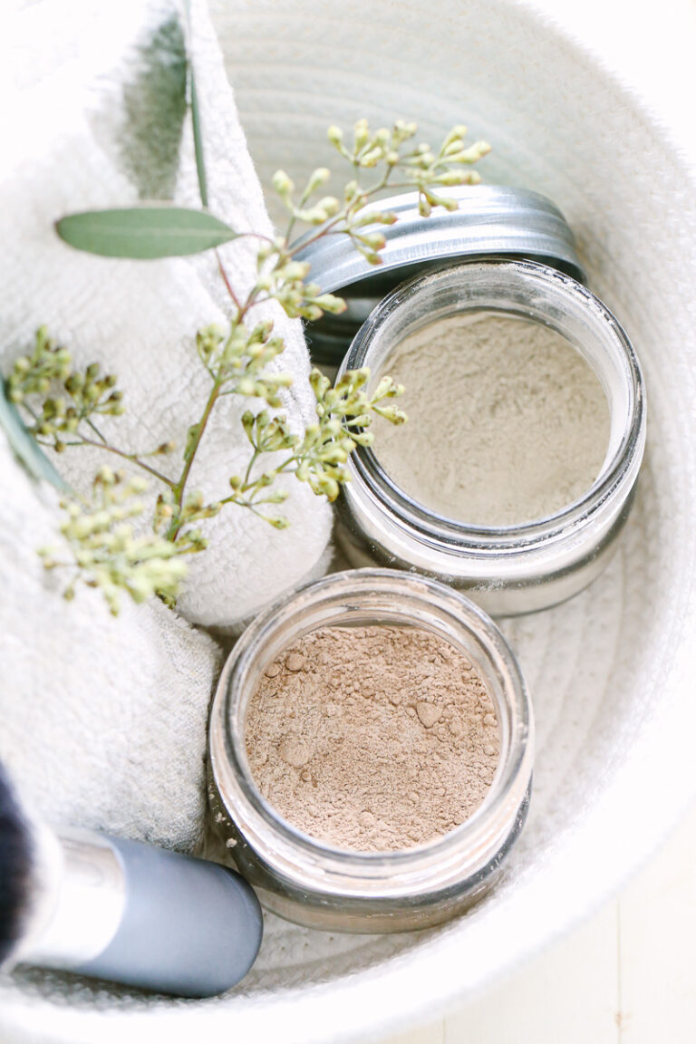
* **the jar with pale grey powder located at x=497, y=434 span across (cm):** 6.5
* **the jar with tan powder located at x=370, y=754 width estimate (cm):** 7.3
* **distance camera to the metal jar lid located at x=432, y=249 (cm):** 35.4
